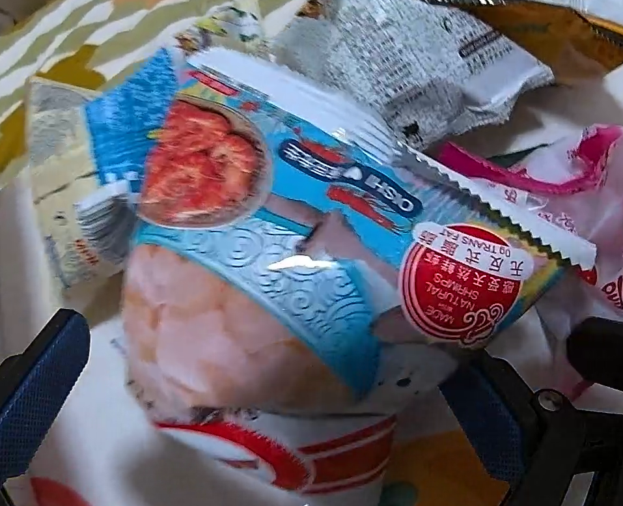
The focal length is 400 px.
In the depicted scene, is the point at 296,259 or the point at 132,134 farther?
the point at 132,134

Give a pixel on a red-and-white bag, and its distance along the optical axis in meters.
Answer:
[310,460], 0.087 meters

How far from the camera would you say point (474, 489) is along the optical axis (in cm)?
11.4

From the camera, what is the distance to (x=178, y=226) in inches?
3.18

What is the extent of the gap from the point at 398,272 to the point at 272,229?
2.5cm

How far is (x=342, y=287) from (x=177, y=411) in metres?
0.05

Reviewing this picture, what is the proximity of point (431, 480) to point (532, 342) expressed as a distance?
2.42 inches

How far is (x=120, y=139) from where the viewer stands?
11.1 cm

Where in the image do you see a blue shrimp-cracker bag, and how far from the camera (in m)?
(290, 245), 0.076 m

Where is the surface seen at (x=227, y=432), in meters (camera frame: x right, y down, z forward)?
(-0.018, 0.043, 0.086)

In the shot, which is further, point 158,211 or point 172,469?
point 172,469

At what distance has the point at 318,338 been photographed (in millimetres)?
73

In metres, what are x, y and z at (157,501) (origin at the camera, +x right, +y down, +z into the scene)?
(-0.055, 0.099, 0.126)

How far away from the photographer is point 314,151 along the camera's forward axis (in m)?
0.08

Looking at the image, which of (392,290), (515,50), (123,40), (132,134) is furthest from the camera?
(123,40)

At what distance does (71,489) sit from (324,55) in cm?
20.8

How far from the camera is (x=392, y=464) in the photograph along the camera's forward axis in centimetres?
12.4

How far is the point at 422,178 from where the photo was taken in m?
0.08

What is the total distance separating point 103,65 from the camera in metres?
0.57
